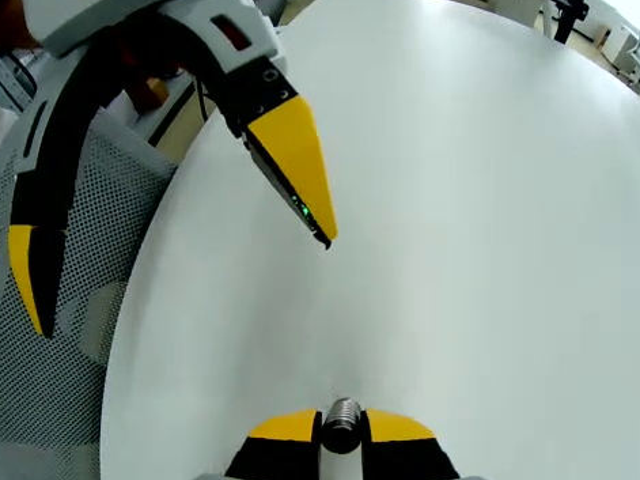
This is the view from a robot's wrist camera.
Question: What is the distance between the camera and the spring seen at (341, 427) in metres?
Answer: approx. 0.089 metres

Question: What is the distance between the camera and the spot at (204, 303) in metres?
Answer: approx. 0.174 metres

Question: What is the distance between the camera and the spot at (334, 70) in metres?
Answer: approx. 0.260 metres

Question: What is the distance between the camera and the spot at (219, 275) in metres?
Answer: approx. 0.181 metres

Question: What is the distance between the camera and the spot at (122, 182) in metres?
Answer: approx. 0.198 metres

Question: What is the distance between the camera and the spot at (451, 129) in metres?
Answer: approx. 0.212 metres

Question: From the camera, how far is the spot at (173, 220) in metres?
Answer: approx. 0.205 metres

